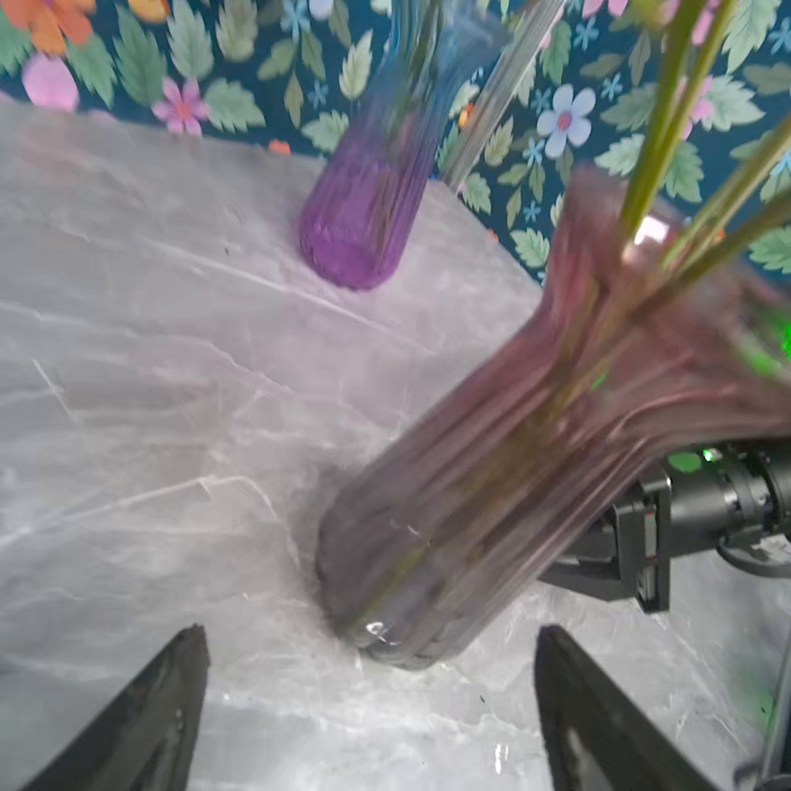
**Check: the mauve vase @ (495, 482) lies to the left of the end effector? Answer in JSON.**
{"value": false}

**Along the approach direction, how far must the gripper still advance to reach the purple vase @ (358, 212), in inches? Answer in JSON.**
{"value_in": 13.9}

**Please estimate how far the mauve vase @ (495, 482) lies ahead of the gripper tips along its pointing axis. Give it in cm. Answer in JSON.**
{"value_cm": 7.7}

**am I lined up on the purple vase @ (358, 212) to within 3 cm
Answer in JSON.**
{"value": false}

